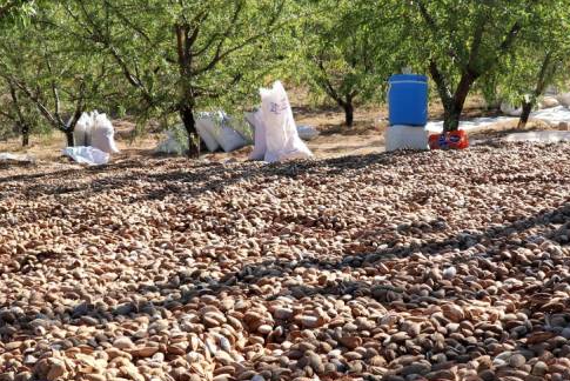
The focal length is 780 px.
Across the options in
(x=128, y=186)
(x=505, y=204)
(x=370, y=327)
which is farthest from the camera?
(x=128, y=186)

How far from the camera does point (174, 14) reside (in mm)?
11162

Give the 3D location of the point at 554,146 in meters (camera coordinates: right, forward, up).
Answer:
(3.37, 9.59, 0.55)

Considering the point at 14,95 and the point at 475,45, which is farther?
the point at 14,95

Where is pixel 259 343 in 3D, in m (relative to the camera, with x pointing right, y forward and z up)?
(-0.12, 3.72, -0.73)

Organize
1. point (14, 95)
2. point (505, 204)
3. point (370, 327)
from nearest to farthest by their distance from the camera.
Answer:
point (370, 327) → point (505, 204) → point (14, 95)

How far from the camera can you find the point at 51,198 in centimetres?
842

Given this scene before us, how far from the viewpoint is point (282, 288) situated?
443 centimetres

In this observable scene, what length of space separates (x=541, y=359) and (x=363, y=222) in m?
2.91

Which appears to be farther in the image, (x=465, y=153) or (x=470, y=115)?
(x=470, y=115)

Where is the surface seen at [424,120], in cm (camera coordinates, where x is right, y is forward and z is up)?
(191, 1054, 95)

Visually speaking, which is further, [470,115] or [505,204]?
[470,115]

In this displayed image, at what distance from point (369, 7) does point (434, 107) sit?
9404 millimetres

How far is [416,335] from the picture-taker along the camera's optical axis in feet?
11.7

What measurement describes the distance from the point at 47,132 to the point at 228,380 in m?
14.7

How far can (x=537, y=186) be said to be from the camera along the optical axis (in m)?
6.83

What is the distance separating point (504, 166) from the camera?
814 cm

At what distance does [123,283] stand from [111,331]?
0.87 metres

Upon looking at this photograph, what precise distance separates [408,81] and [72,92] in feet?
24.7

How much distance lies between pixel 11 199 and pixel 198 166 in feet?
8.41

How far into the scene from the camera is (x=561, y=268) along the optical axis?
4.27 metres

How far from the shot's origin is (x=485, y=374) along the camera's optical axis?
10.0ft

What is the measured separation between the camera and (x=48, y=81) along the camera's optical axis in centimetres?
1352
